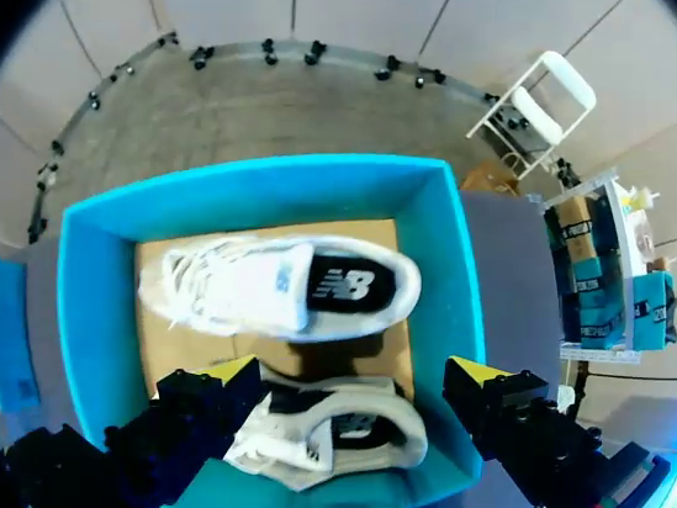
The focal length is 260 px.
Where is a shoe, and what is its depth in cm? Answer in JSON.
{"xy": [296, 289], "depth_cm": 17.3}
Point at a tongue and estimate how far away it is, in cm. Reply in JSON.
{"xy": [271, 278], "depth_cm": 18.1}
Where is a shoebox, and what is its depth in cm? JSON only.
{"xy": [318, 188], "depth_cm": 21.7}
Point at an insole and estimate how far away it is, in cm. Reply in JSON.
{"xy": [345, 284], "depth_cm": 25.7}
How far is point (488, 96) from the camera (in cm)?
146.4
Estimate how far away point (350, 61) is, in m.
1.334
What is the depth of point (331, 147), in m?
1.189
